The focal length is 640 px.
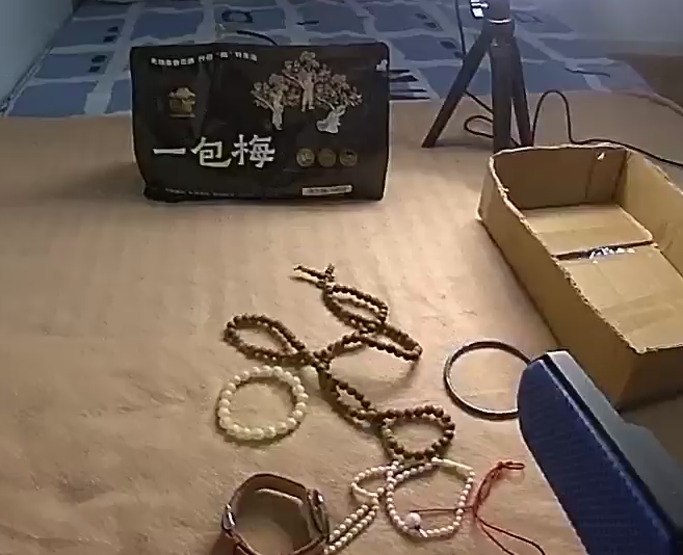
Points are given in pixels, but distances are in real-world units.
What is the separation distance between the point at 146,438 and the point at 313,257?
0.714ft

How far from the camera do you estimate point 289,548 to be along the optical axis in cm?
33.4

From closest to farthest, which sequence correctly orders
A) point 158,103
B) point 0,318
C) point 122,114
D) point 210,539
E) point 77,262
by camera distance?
point 210,539
point 0,318
point 77,262
point 158,103
point 122,114

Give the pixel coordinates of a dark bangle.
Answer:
(484, 377)

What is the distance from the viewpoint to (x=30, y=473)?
34.8cm

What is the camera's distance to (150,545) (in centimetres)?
32.5

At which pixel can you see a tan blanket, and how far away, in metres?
(89, 304), 0.469 metres

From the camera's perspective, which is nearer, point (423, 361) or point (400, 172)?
point (423, 361)

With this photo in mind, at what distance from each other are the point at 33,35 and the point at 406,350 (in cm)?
88.3

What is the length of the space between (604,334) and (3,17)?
34.91 inches

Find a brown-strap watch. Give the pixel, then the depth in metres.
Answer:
(273,526), 0.344 metres

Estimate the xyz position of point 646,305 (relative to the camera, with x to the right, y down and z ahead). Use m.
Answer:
(0.253, 0.031, 0.490)

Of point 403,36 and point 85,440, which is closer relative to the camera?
point 85,440

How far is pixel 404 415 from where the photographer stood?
40.6 centimetres

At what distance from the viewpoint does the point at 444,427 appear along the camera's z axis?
1.321 ft

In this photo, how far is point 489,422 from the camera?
0.406 m

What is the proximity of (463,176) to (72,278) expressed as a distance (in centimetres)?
39.6

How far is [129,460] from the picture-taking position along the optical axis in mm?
367

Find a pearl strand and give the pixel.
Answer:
(412,496)

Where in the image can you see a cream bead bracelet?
(260,398)

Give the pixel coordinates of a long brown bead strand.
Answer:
(349,347)

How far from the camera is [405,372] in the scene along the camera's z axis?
440 mm

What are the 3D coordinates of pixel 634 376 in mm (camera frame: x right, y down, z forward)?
(188, 68, 378)
